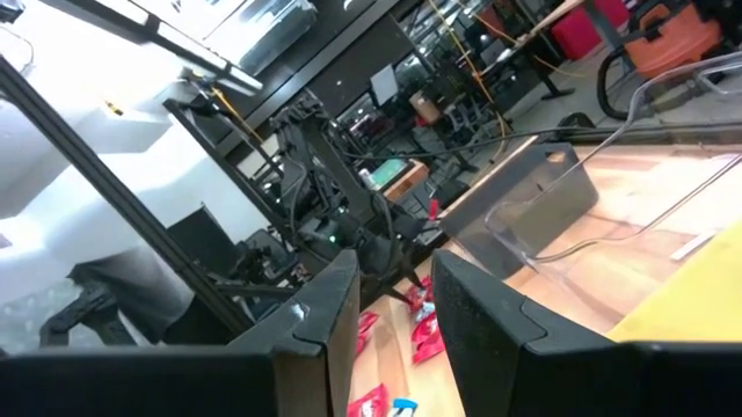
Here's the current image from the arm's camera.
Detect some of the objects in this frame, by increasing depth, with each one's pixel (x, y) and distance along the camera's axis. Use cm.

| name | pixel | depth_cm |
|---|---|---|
| yellow sheet | [703, 301] | 23.6 |
| clear plastic container | [635, 205] | 42.2 |
| red snack bag | [427, 341] | 48.4 |
| orange vacuum cleaner | [663, 36] | 238.8 |
| black computer monitor | [199, 234] | 322.2 |
| red bin | [575, 33] | 387.1 |
| black computer monitor | [384, 83] | 411.0 |

